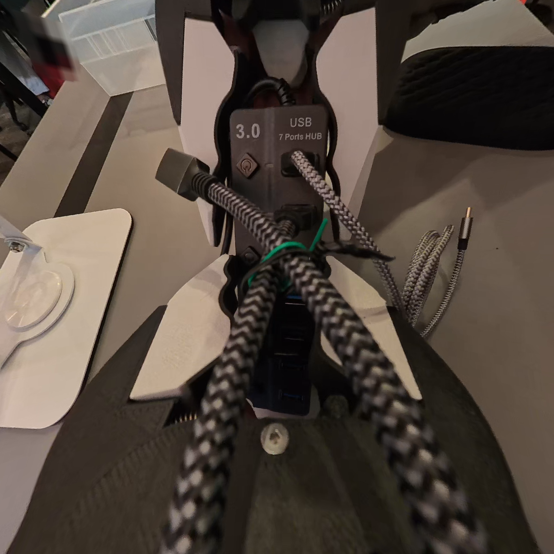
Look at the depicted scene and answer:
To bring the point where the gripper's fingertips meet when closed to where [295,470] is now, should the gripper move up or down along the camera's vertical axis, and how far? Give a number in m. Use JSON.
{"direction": "down", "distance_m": 0.048}

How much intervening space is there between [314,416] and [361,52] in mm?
201

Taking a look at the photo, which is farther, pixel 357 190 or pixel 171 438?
pixel 357 190

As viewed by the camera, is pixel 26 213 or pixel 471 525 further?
pixel 26 213

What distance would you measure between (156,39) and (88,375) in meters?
0.45

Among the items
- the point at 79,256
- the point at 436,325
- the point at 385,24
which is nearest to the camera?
the point at 385,24

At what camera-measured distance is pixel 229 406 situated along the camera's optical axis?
4.7 centimetres

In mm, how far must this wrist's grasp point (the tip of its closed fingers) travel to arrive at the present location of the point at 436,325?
128

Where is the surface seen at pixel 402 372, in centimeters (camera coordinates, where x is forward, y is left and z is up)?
(6.6, -3.6, -2.7)

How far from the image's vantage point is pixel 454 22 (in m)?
0.30

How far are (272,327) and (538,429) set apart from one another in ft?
0.56

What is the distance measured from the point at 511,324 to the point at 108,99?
625 millimetres

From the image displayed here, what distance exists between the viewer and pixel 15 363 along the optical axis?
222mm

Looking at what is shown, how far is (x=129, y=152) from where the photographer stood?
1.092 feet

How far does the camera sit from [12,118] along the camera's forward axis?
2022 millimetres

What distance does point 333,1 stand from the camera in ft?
0.32

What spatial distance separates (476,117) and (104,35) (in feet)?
1.59

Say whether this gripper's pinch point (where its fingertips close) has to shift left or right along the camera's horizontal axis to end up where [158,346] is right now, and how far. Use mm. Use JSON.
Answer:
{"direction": "left", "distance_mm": 38}

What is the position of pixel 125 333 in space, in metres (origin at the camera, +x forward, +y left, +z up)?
(0.217, 0.142, -0.052)

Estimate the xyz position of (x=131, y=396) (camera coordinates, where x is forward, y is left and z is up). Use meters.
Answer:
(0.060, 0.038, -0.031)

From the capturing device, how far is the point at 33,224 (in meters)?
0.30

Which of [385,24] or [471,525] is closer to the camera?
[471,525]

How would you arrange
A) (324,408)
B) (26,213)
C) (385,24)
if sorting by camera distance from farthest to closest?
(26,213)
(385,24)
(324,408)

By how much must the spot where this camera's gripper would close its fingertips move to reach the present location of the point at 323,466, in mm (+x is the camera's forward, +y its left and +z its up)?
(-98, -8, -47)

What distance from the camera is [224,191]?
0.09 metres

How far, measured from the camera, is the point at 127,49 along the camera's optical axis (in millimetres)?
345
